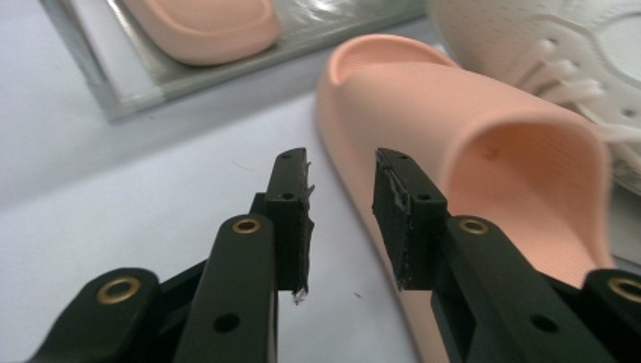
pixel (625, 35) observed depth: 14 centimetres
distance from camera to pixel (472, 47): 20 centimetres
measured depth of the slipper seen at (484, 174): 18 centimetres
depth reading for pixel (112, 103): 19 centimetres
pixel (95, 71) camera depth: 22 centimetres
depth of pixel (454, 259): 7 centimetres
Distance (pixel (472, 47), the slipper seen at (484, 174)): 8 centimetres
